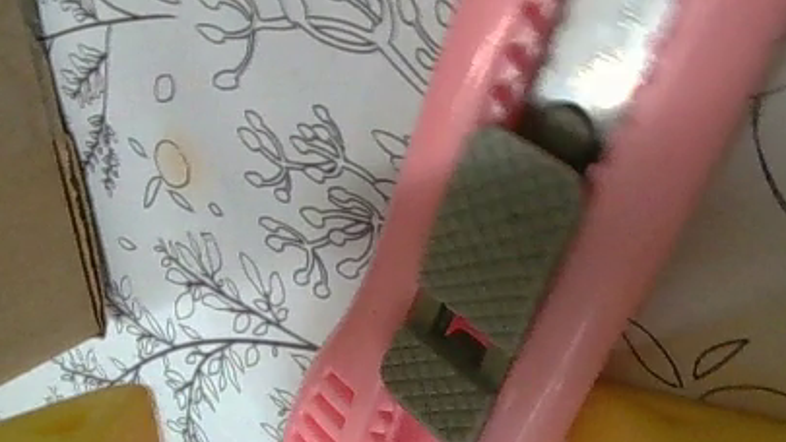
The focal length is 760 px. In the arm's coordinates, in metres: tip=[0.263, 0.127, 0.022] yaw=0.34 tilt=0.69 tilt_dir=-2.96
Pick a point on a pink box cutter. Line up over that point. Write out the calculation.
Pink box cutter: pixel (575, 152)
Spot straight below the gripper: (378, 417)
Error right in the picture ≈ 0.020 m
Error up in the picture ≈ 0.039 m
Picture right, in the arm's axes = (cos(yaw), sin(yaw)) = (cos(0.34), sin(0.34)) = (0.943, 0.333)
Picture up, in the arm's axes = (-sin(yaw), cos(yaw)) = (-0.333, 0.943)
Move = error right × picture right + error up × picture up = 0.020 × (0.943, 0.333) + 0.039 × (-0.333, 0.943) = (0.006, 0.043) m
Target = tip + move = (0.263, 0.127) + (0.006, 0.043) = (0.269, 0.170) m
Length of the move = √(0.006² + 0.043²) = 0.043 m
Lined up already (within 0.02 m)? 0.043 ≥ 0.02, so no
